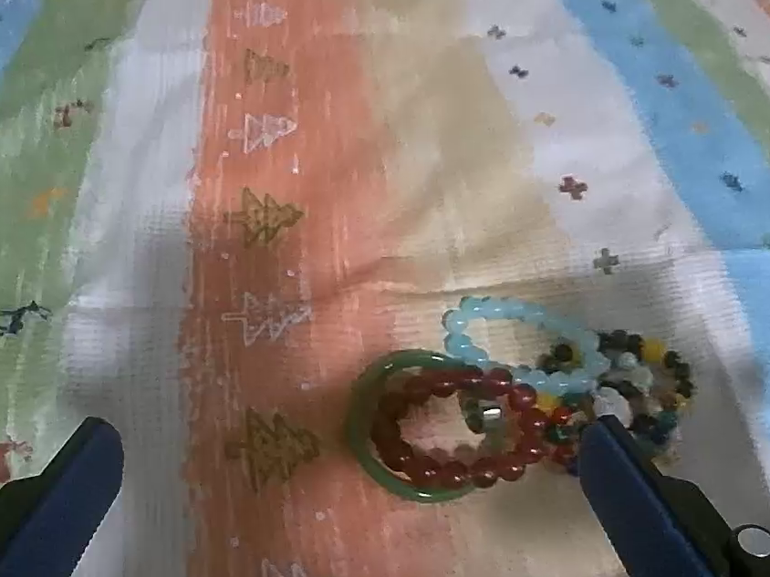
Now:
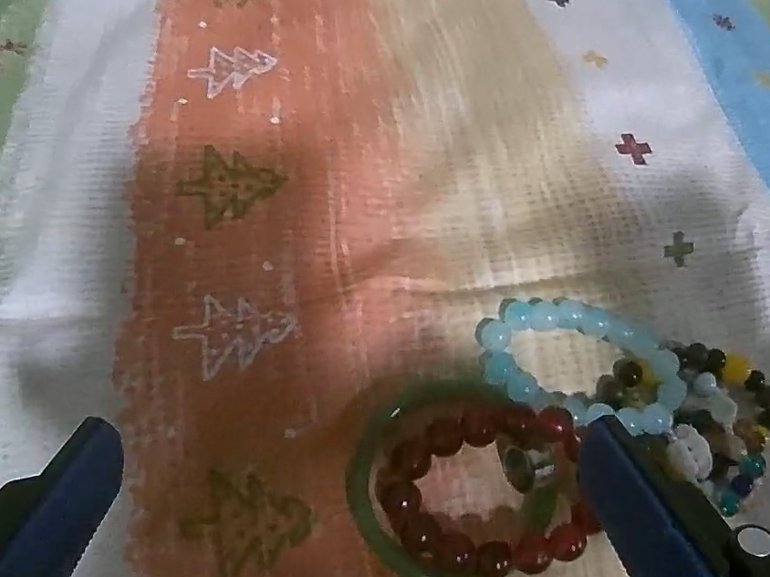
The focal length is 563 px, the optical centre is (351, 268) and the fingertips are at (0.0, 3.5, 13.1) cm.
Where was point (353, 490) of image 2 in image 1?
[350, 427]
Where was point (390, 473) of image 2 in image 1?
[378, 415]
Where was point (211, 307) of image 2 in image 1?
[249, 300]
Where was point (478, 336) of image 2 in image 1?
[443, 323]
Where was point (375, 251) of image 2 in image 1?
[368, 264]
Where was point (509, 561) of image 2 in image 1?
[465, 476]
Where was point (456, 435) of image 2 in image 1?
[426, 389]
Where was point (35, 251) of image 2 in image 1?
[113, 260]
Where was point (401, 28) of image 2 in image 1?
[391, 99]
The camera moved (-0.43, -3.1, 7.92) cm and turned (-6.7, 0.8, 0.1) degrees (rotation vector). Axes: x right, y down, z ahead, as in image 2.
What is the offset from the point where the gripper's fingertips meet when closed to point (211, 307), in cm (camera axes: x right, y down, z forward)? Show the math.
In image 1: (249, 300)
Lens distortion: small
With the camera's turn undone = (249, 300) rotated by (6.7, -0.8, -0.1) degrees = (241, 234)
Shift in y = 234 − 307 = -73 px
Pixels from centre = 234 − 268 = -34 px
Depth = (focal length × move down − pixels from centre × move ahead) / shift = (563 × (-3.1) − (-34) × 7.92) / (-73) = (-1745.3 − (-269.28)) / (-73) = -1476.02 / (-73) = 20.2 cm
Right of the camera ≈ -5.2 cm
Down from the camera ≈ 1.4 cm
From the fingertips = (right, down, depth) − fingertips = (-5.2, 1.4, 20.2) − (0.0, 3.5, 13.1) = (-5.2, -2.1, 7.1) cm
Between the fingers? no
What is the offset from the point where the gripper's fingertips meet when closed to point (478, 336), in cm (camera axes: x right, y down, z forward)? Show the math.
In image 1: (443, 323)
Lens distortion: small
With the camera's turn undone = (443, 323) rotated by (6.7, -0.8, -0.1) degrees = (435, 257)
Shift in y = 257 − 336 = -79 px
Pixels from centre = 257 − 268 = -11 px
Depth = (focal length × move down − pixels from centre × move ahead) / shift = (563 × (-3.1) − (-11) × 7.92) / (-79) = (-1745.3 − (-87.12)) / (-79) = -1658.18 / (-79) = 21.0 cm
Right of the camera ≈ 4.9 cm
Down from the camera ≈ 2.6 cm
From the fingertips = (right, down, depth) − fingertips = (4.9, 2.6, 21.0) − (0.0, 3.5, 13.1) = (4.9, -0.9, 7.9) cm
Between the fingers? no
